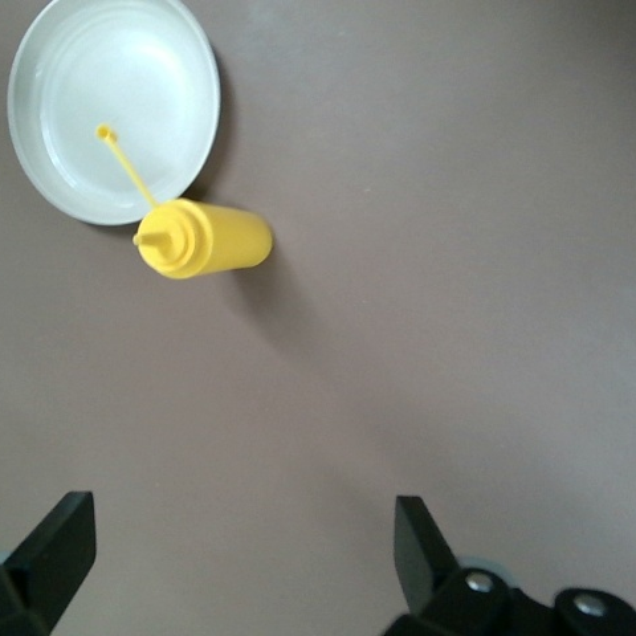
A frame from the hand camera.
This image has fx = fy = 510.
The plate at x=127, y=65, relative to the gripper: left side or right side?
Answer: Pretty sure it's left.
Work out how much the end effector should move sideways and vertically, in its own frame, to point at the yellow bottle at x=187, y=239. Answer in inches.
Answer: It's 1.7 in to the left and 3.6 in up.
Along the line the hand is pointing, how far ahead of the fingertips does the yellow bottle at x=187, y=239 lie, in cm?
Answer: That'd be 15.0 cm.
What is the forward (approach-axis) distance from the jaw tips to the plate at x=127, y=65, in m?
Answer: Estimated 0.309 m.
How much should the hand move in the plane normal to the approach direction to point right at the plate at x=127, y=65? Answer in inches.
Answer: Aligning the claw with the plate at x=127, y=65 in the tool frame takes 4.7 in to the left and 9.7 in up.
